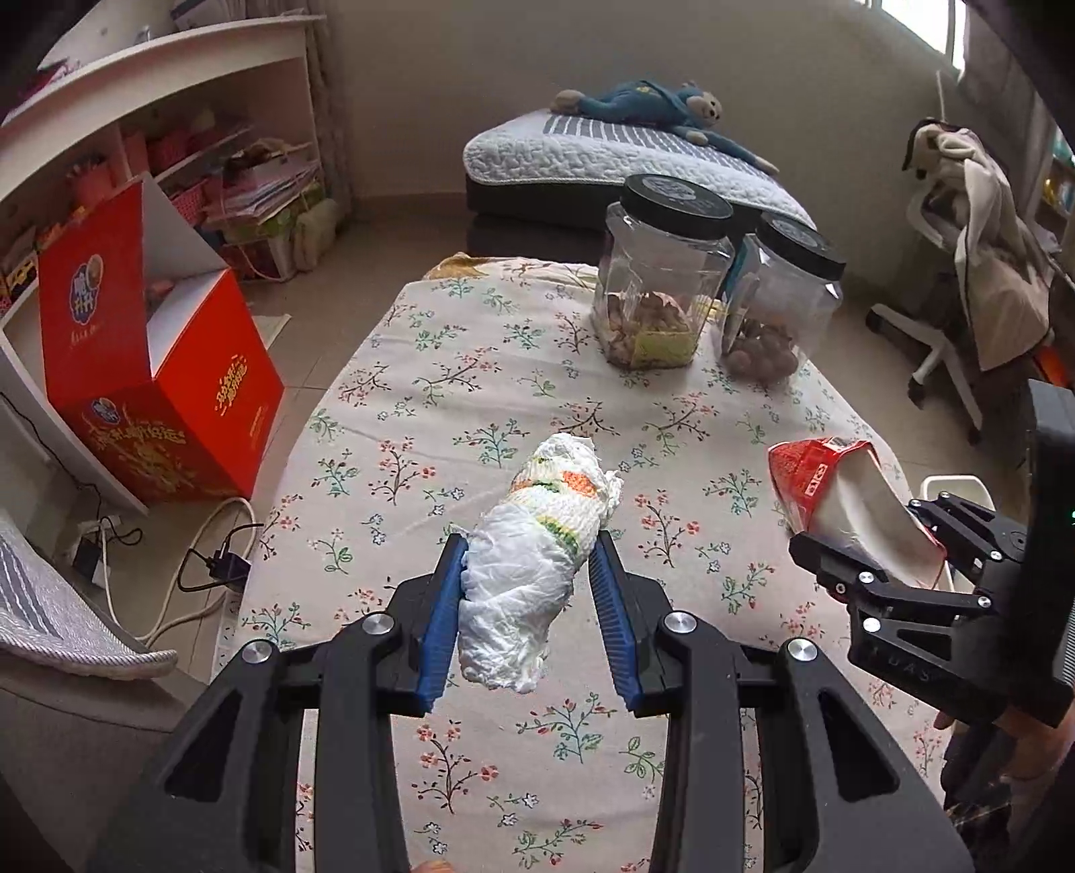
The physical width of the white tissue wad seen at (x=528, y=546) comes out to 1.2 in.
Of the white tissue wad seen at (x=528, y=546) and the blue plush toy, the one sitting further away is the blue plush toy.
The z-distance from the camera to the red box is 14.7 in.
